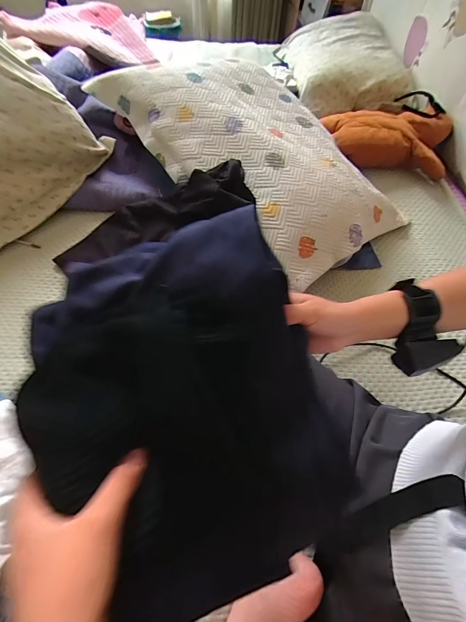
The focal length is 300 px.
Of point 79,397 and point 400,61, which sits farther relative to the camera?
point 400,61

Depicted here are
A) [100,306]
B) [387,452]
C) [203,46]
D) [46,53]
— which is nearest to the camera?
[100,306]

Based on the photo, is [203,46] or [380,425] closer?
[380,425]

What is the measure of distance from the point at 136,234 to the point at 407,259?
0.637 metres

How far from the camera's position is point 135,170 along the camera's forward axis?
0.789m

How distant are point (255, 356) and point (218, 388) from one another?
4.1cm

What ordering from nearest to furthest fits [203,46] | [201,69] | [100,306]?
[100,306] → [201,69] → [203,46]

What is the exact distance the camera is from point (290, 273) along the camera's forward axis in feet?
1.910

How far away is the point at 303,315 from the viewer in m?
0.289

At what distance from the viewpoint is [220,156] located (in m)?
0.629

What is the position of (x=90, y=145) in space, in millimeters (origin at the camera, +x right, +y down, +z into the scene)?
(-335, -390, 715)

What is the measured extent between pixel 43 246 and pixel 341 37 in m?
1.339

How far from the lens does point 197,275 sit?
0.250 metres

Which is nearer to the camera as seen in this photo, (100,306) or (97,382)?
(97,382)

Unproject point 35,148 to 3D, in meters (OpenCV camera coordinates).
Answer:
(-0.416, -0.341, 0.636)

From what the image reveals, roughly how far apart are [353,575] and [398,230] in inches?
27.49

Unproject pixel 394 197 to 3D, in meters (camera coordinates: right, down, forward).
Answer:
(0.433, -0.302, 0.809)

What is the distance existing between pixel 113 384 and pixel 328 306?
0.688ft

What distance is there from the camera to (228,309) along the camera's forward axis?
250mm

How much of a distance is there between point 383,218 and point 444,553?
0.633 metres

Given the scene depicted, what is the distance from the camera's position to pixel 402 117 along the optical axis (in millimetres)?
929

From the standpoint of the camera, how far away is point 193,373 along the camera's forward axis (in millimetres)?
254

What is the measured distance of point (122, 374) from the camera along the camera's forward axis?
0.245m
